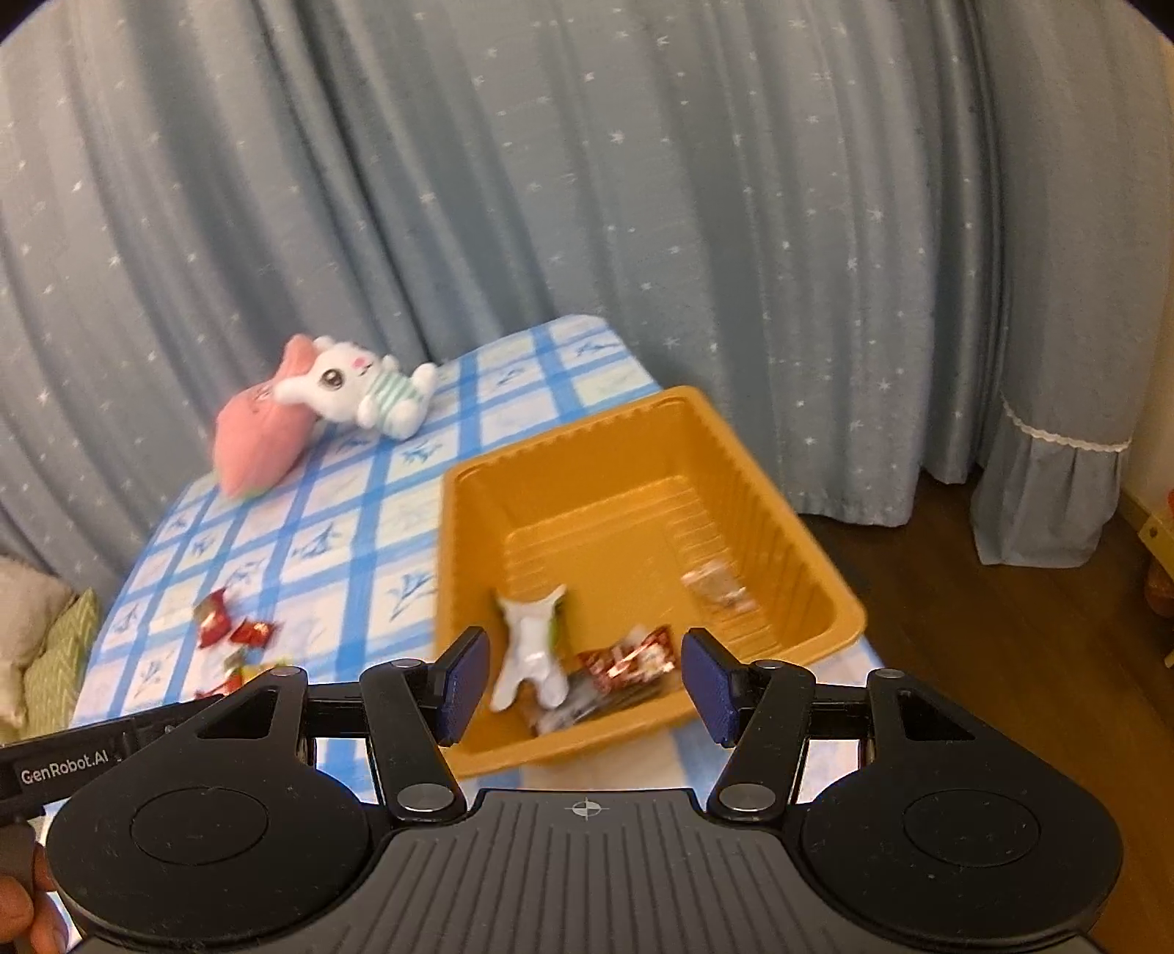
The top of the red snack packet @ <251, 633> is 0.6 inches above the table.
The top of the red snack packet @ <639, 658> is 1.6 inches above the table.
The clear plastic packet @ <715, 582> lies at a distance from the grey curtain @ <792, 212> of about 33.3 inches.
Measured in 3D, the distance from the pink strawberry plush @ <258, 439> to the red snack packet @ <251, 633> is 11.5 inches.
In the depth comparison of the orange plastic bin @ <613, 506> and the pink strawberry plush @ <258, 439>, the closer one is the orange plastic bin.
